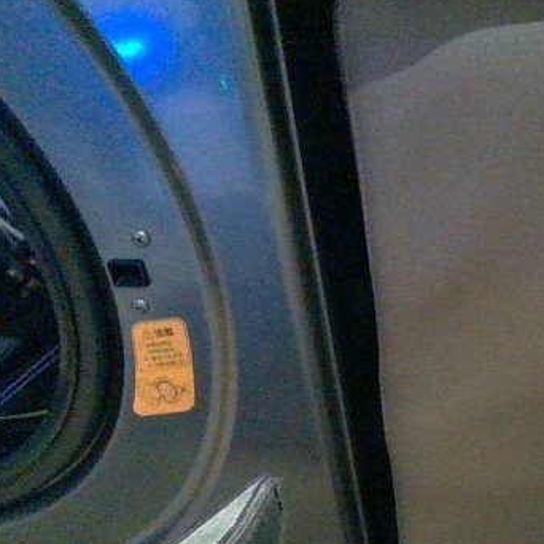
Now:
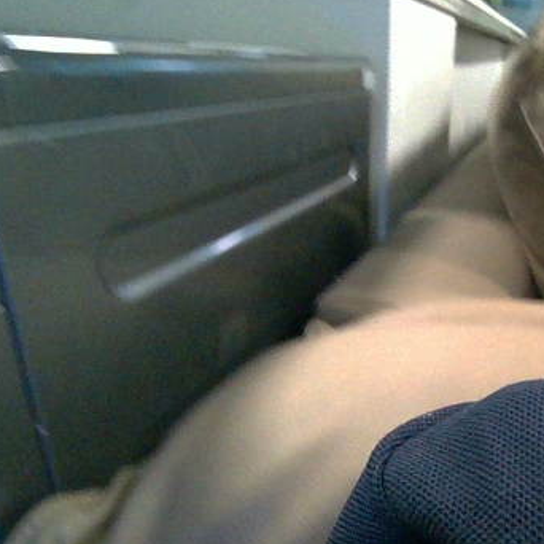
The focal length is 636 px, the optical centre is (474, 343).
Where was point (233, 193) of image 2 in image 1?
out of view
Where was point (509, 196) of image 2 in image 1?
out of view
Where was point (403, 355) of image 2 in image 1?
out of view
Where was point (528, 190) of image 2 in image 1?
out of view
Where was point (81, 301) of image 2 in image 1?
out of view
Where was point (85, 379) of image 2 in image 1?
out of view
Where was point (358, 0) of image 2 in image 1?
out of view
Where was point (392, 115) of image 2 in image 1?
out of view
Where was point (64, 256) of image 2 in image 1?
out of view
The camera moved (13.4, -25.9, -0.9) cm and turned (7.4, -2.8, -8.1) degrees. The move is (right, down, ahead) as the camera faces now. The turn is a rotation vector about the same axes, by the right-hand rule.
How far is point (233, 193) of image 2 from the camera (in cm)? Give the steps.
Same point in image 1: out of view, so can't triangulate
Depth ≈ 39.9 cm
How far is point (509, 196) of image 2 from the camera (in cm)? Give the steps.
Same point in image 1: out of view, so can't triangulate
Depth ≈ 58.8 cm
